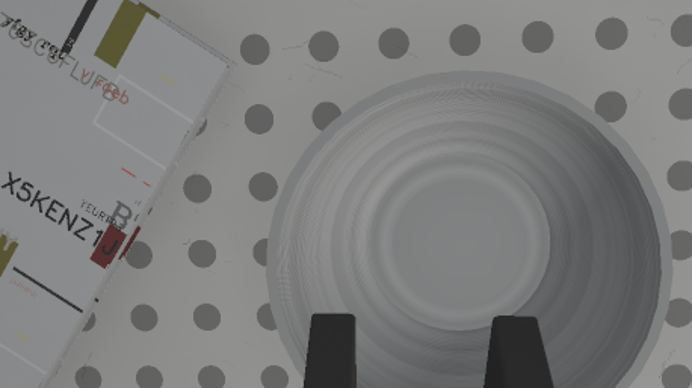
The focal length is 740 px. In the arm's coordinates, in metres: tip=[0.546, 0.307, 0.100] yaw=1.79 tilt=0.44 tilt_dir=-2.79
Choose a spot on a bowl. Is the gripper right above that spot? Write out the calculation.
Bowl: pixel (469, 246)
Going straight down, the gripper lands at: (423, 263)
Offset right in the picture ≈ 0.015 m
Offset up in the picture ≈ 0.007 m
Picture right, in the arm's axes = (cos(yaw), sin(yaw)) = (cos(1.79), sin(1.79)) = (-0.217, 0.976)
Picture up, in the arm's axes = (-sin(yaw), cos(yaw)) = (-0.976, -0.217)
Move = offset right * picture right + offset up * picture up = 0.015 * (-0.217, 0.976) + 0.007 * (-0.976, -0.217) = (-0.010, 0.013) m
Target = tip + move = (0.546, 0.307) + (-0.010, 0.013) = (0.536, 0.320) m
Length of the move = sqrt((-0.010)^2 + 0.013^2) = 0.016 m
Lined up (within 0.02 m)? 0.016 < 0.02, so yes
